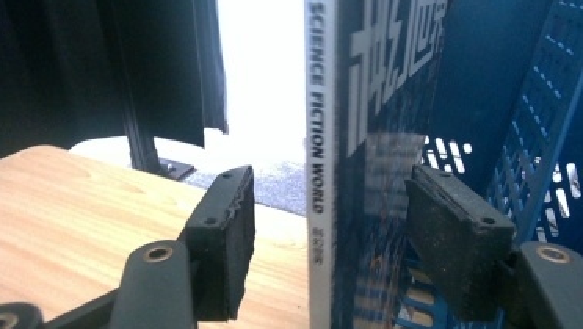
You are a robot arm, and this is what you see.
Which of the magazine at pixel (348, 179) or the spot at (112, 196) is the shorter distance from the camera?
The magazine at pixel (348, 179) is closer.
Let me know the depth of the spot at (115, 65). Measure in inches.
It's roughly 53.0 in from the lens.
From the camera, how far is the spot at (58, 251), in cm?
It's about 34.1 cm away.
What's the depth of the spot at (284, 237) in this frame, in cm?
I'd estimate 36.5 cm.
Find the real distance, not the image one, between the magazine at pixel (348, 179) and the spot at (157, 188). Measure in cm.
They're about 39.9 cm apart.
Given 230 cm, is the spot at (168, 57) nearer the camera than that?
yes
